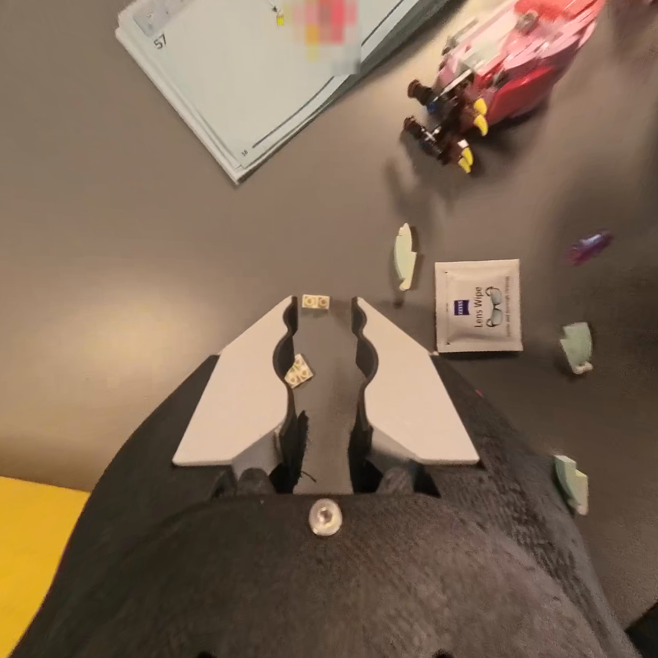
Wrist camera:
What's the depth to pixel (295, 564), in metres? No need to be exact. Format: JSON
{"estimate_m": 0.04}

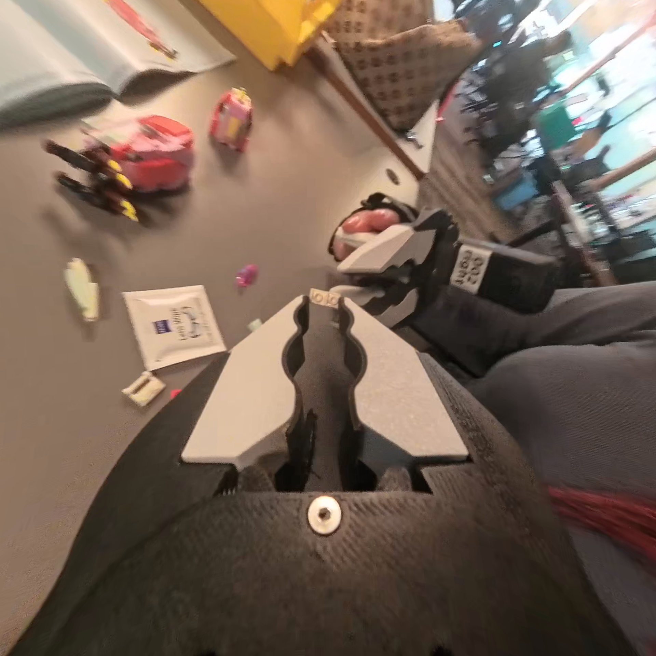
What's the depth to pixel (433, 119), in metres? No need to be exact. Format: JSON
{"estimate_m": 0.74}

